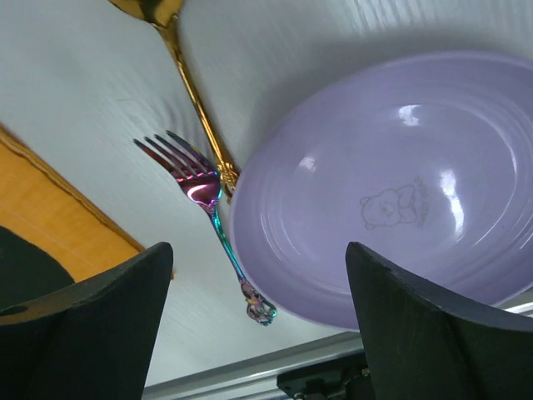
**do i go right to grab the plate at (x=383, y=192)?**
yes

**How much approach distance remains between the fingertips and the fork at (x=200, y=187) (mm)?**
Around 57 mm forward.

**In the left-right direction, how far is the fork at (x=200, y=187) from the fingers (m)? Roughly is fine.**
Looks like 0.04 m left.

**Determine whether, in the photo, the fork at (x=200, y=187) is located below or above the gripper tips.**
The fork at (x=200, y=187) appears above the gripper tips in the photo.

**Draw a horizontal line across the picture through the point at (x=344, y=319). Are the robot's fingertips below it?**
No.

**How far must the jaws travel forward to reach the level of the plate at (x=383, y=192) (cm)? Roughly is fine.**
The plate at (x=383, y=192): 5 cm.

